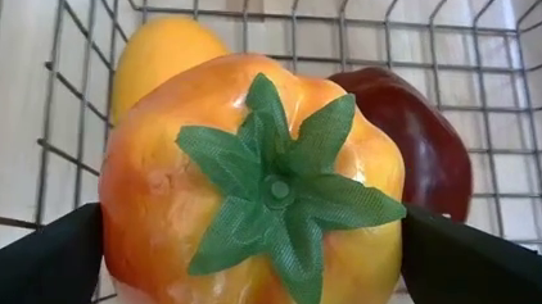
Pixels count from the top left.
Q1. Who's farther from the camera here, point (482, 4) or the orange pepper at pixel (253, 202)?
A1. Point (482, 4).

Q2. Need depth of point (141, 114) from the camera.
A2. Approximately 9.3cm.

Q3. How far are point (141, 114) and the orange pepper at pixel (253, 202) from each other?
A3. Approximately 3.3cm.

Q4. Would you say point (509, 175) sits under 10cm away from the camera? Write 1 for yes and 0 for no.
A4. 0

